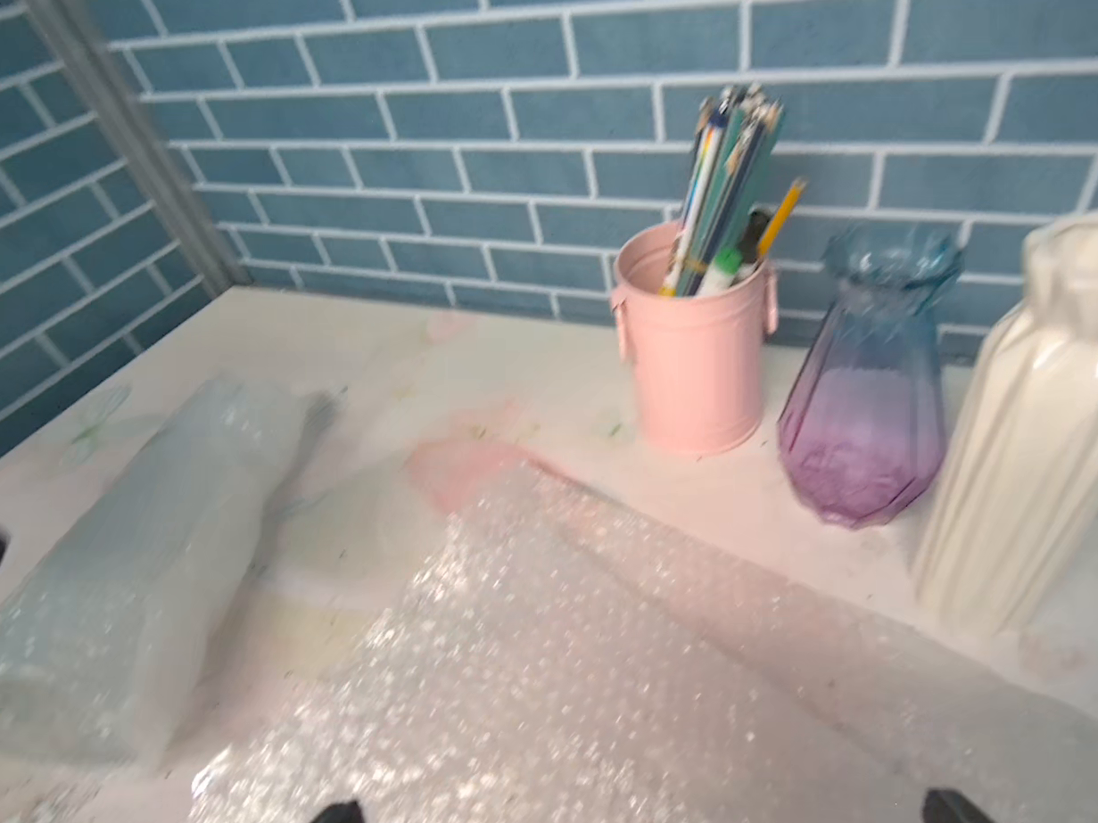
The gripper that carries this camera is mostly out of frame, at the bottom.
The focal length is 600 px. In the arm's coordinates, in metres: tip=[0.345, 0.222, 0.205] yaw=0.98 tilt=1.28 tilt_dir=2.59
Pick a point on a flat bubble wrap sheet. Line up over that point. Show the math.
Flat bubble wrap sheet: at (597, 710)
Where the gripper would land: below the picture
Error right in the picture ≈ -0.041 m
Error up in the picture ≈ 0.112 m
Picture right, in the arm's axes = (cos(yaw), sin(yaw)) = (cos(0.98), sin(0.98)) = (0.557, 0.830)
Picture up, in the arm's axes = (-sin(yaw), cos(yaw)) = (-0.830, 0.557)
Move = error right × picture right + error up × picture up = -0.041 × (0.557, 0.830) + 0.112 × (-0.830, 0.557) = (-0.116, 0.028) m
Goal = tip + move = (0.345, 0.222) + (-0.116, 0.028) = (0.229, 0.250) m
Distance to move = √((-0.116)² + 0.028²) = 0.119 m
Lined up already (within 0.02 m)? 0.119 ≥ 0.02, so no
